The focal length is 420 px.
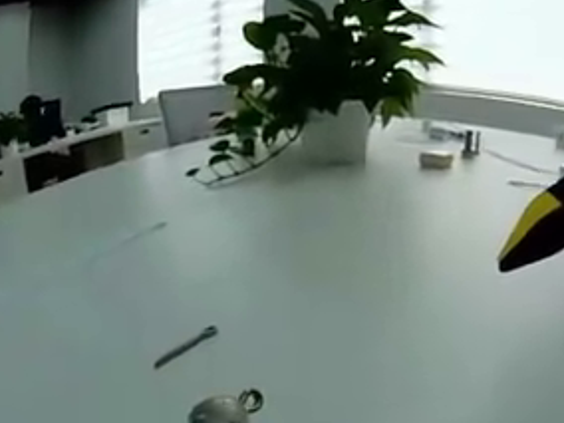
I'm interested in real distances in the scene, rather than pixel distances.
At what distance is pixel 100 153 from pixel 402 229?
127.62 inches

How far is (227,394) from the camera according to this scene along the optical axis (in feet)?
0.716

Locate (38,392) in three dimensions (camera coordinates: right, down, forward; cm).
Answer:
(-16.8, 10.6, 22.6)

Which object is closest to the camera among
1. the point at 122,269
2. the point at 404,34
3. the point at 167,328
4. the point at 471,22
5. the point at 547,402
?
the point at 547,402

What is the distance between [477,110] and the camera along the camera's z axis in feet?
6.842

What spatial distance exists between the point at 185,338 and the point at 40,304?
0.177m

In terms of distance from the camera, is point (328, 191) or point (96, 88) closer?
point (328, 191)

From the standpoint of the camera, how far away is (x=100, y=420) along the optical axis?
201 mm

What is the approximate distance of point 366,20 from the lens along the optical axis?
0.743 meters

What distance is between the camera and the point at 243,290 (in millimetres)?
337

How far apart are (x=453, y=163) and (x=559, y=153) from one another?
0.548 metres

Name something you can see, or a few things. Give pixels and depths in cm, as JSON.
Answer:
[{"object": "potted plant", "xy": [330, 68], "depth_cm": 73.9}]

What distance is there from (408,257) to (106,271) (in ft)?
0.987

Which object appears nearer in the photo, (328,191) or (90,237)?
(90,237)

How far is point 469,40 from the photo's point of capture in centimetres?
206.2

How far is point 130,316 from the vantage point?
31.0cm

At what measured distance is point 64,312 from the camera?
32.5cm

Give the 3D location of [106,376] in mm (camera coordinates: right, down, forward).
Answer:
(-118, 98, 240)
